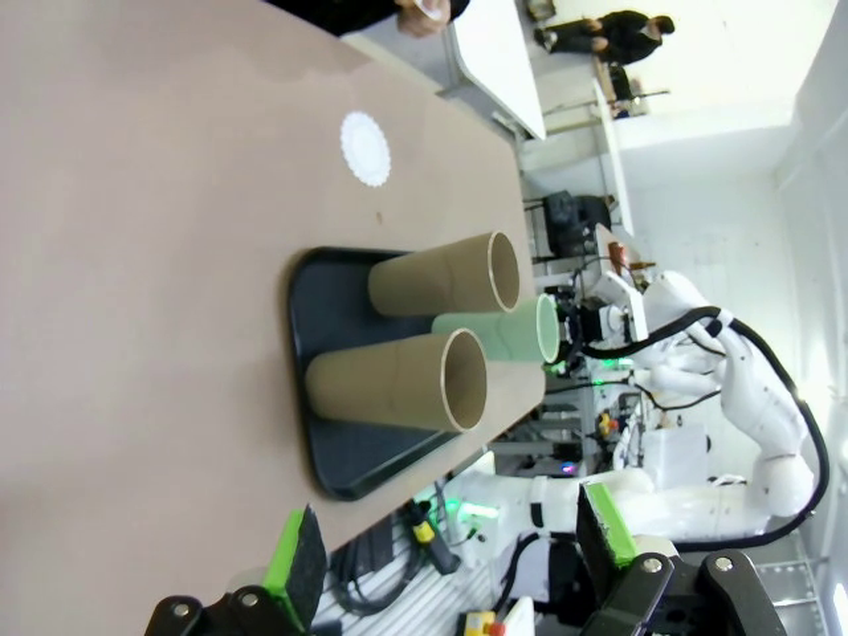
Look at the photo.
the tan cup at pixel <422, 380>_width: 7 centimeters.
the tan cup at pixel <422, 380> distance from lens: 37 centimeters.
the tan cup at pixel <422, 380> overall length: 17 centimeters.
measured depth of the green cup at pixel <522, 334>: 60 centimeters.
